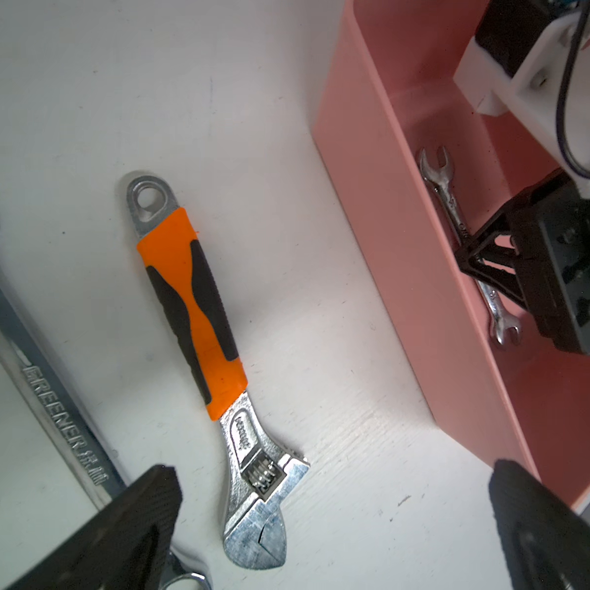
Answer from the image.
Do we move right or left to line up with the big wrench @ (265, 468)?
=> left
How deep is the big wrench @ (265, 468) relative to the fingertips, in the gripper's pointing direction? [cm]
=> approx. 5.5 centimeters
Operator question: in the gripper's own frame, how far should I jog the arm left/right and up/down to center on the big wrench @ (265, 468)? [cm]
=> left by 3.8 centimeters, then down by 6.9 centimeters
